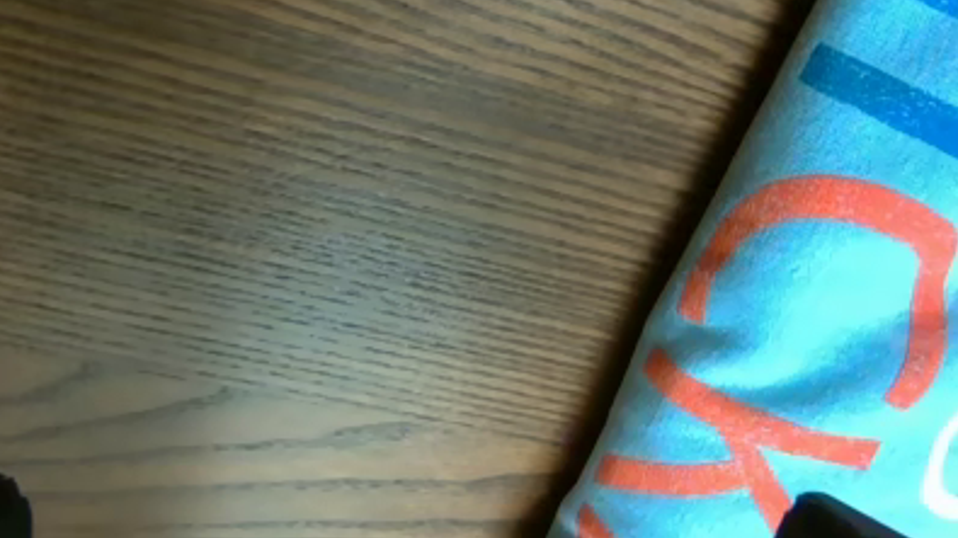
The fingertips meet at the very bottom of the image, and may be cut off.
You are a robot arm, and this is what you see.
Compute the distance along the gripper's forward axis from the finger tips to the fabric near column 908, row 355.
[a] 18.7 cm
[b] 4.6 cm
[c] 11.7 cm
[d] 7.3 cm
[d]

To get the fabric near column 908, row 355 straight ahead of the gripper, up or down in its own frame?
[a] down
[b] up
[a]

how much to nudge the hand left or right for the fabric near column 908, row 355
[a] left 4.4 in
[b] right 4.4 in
[b]

